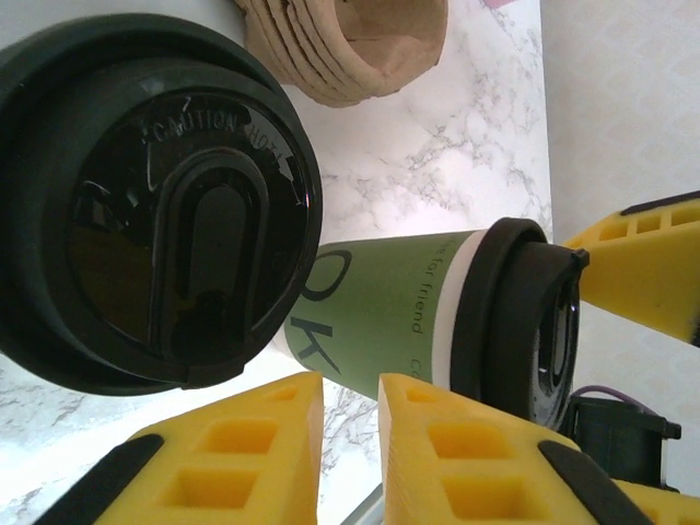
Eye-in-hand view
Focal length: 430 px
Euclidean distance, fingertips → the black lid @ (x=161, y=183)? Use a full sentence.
From the fingertips, the distance to the black lid @ (x=161, y=183) comes to 6 centimeters.
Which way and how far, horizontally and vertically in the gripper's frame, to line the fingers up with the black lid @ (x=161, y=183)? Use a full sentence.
The alignment correction needed for the black lid @ (x=161, y=183) in the gripper's own frame is 4 centimeters left and 4 centimeters up.
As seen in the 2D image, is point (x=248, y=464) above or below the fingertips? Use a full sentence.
In the 2D image, point (x=248, y=464) is below the fingertips.
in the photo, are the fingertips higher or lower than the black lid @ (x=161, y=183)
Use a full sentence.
The fingertips are lower in the photo.
